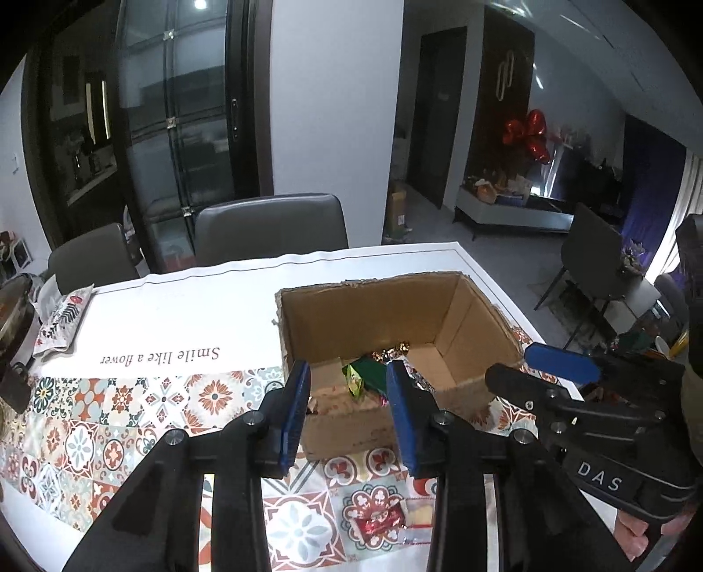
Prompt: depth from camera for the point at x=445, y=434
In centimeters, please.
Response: around 7 centimeters

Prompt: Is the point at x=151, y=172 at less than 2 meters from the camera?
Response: yes

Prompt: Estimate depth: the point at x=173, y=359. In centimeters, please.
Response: around 38 centimeters

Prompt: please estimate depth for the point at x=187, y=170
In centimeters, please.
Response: around 110 centimeters

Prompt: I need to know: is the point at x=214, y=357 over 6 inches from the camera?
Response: yes

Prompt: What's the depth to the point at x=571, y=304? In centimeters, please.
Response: around 162 centimeters

